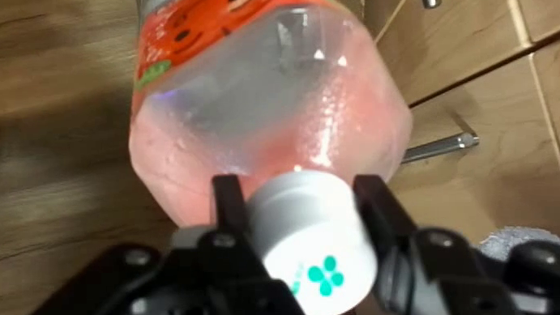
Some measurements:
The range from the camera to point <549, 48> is 380 millimeters.
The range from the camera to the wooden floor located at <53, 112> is 990 millimeters.
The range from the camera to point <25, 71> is 987 millimeters.
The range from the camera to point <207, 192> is 188 millimeters.
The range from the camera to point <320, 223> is 146 millimeters.
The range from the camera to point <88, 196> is 988 millimeters.
